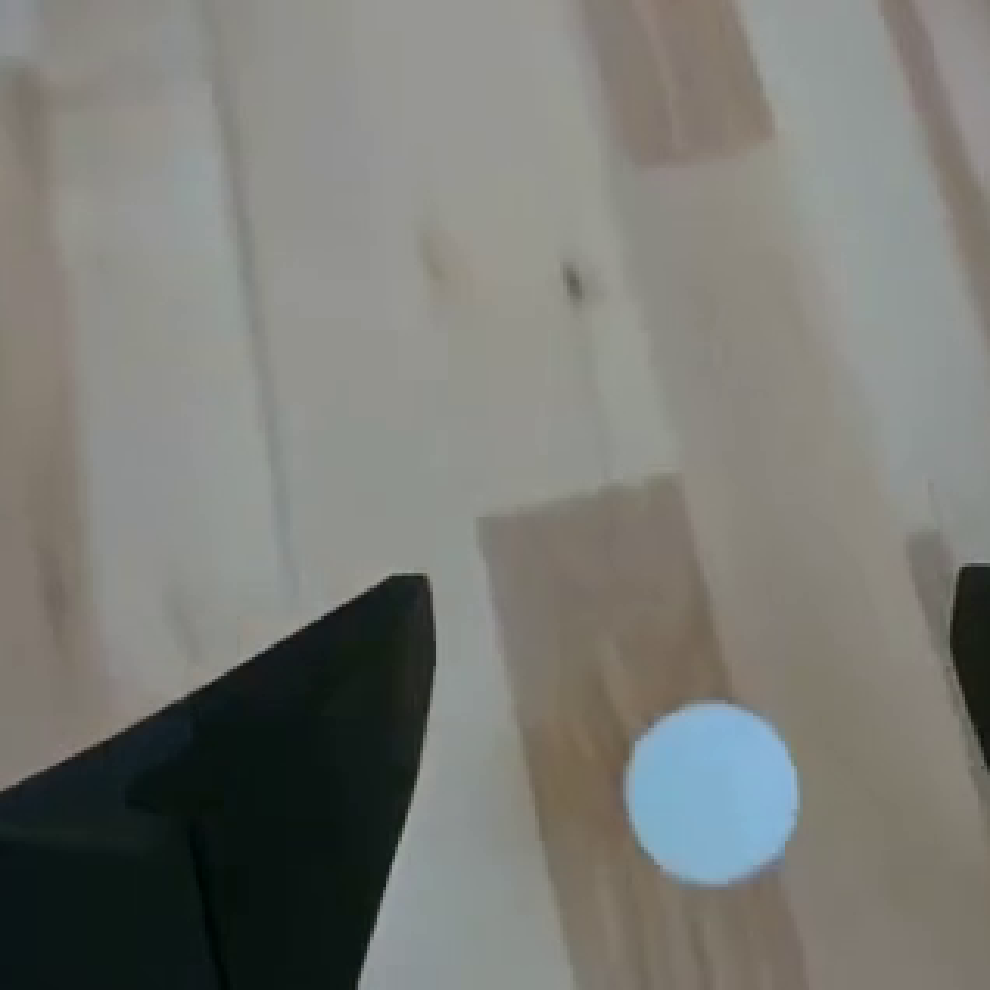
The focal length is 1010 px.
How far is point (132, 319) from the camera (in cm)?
24.8
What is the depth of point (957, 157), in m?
0.246
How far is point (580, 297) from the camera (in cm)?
24.3
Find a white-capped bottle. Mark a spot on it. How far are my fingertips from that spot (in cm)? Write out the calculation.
Where the fingertips would meet: at (688, 615), depth ≈ 11.0 cm
White-capped bottle: at (711, 792), depth ≈ 16.0 cm
Ahead = object depth - fingertip depth = 16.0 - 11.0 = 5.0 cm
Right of the fingertips ≈ 0.8 cm
Down from the fingertips ≈ 3.7 cm
Total distance = √(ahead² + right² + down²) = √(5.0² + 0.8² + 3.7²) = 6.3 cm
